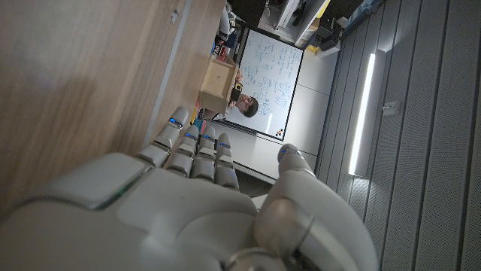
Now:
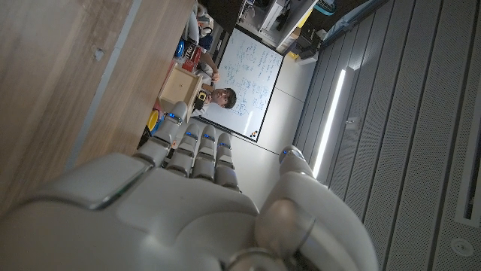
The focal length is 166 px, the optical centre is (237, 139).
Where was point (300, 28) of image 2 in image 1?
[319, 18]
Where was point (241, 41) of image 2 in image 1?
[259, 41]
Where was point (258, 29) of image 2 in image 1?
[275, 28]
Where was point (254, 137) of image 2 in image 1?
[280, 136]
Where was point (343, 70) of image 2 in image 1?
[372, 54]
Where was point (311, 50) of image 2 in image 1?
[333, 40]
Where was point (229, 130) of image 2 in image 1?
[254, 131]
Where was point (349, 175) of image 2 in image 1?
[395, 165]
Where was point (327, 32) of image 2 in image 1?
[348, 19]
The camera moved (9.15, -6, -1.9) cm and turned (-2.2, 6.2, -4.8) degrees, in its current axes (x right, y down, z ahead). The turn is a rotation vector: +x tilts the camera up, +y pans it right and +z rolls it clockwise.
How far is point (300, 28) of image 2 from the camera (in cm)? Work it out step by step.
In image 1: (319, 18)
Lens distortion: small, but non-square pixels can throw off triangulation
Depth ~ 205.8 cm
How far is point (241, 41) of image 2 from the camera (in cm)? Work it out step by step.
In image 1: (259, 41)
Lens distortion: small, but non-square pixels can throw off triangulation
Depth ~ 210.4 cm
